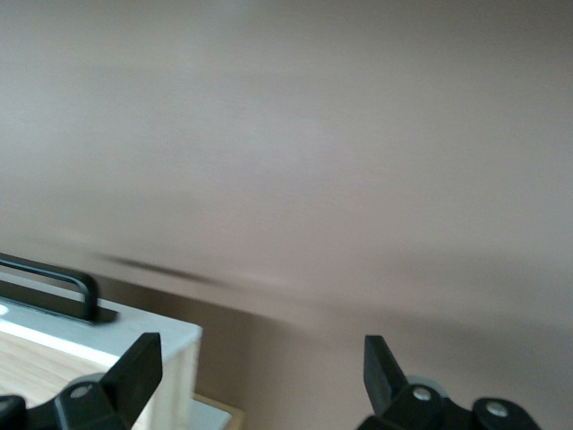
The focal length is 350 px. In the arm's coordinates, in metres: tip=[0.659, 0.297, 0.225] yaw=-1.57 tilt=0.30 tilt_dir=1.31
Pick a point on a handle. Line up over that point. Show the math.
Handle: at (86, 284)
Going straight down, the gripper lands at: (336, 262)
Offset right in the picture: about -0.189 m
Offset up in the picture: about 0.000 m
Picture right, in the arm's axes = (cos(yaw), sin(yaw)) = (cos(-1.57), sin(-1.57)) = (0.001, -1.000)
Picture up, in the arm's axes = (-sin(yaw), cos(yaw)) = (1.000, 0.001)
Move = offset right * picture right + offset up * picture up = -0.189 * (0.001, -1.000) + 0.000 * (1.000, 0.001) = (0.000, 0.189) m
Target = tip + move = (0.659, 0.297) + (0.000, 0.189) = (0.659, 0.486) m
Distance to move = sqrt(0.000^2 + 0.189^2) = 0.189 m
Lined up already (within 0.02 m)? 0.189 >= 0.02, so no
